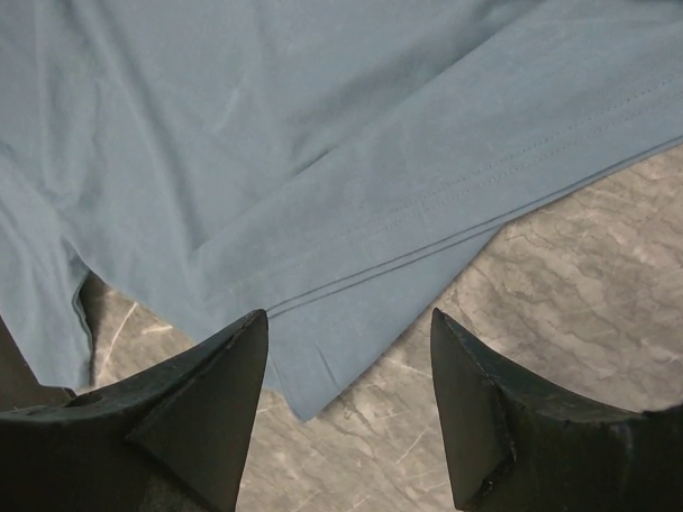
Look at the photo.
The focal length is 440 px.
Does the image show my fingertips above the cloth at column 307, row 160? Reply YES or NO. NO.
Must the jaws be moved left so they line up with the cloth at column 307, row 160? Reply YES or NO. YES
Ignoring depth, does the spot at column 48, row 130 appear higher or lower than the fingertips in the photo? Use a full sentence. In the photo, the spot at column 48, row 130 appears higher than the fingertips.
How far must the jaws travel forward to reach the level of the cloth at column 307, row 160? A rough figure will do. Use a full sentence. Moving straight along its axis, the tool tip reaches the level of the cloth at column 307, row 160 after 12 cm.
